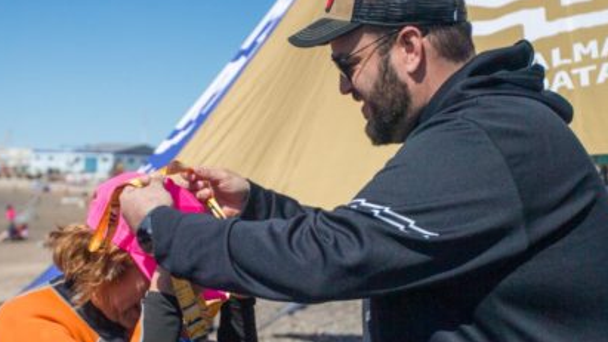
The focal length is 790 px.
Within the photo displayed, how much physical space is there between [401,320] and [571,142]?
53 centimetres

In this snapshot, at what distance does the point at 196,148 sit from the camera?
4.45m

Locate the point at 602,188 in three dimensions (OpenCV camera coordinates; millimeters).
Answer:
(660, 41, 1819)

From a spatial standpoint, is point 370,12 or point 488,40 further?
point 488,40

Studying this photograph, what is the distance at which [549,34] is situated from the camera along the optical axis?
13.6 ft

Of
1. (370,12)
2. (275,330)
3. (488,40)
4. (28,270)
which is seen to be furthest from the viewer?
(28,270)

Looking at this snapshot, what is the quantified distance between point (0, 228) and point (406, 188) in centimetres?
4283

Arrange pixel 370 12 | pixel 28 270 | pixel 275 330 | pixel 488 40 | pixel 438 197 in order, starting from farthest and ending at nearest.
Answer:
pixel 28 270 > pixel 275 330 > pixel 488 40 > pixel 370 12 > pixel 438 197

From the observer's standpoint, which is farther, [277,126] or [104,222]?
[277,126]

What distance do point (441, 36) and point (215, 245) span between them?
775 mm

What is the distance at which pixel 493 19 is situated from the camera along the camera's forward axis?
4207mm

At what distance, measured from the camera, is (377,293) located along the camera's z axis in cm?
165

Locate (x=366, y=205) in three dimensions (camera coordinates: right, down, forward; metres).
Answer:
(0.13, 0.07, 1.65)

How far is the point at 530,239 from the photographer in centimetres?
167

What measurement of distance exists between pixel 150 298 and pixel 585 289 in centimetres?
104

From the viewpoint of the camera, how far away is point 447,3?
1970 mm

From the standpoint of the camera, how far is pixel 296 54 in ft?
15.2

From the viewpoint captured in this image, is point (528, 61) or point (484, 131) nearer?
point (484, 131)

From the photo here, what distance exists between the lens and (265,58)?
15.4ft

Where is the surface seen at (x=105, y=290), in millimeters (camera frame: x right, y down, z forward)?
(-593, 358, 2321)

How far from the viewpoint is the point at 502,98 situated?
1.78 m

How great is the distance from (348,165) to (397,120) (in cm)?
212

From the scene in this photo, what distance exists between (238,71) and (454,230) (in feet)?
10.9
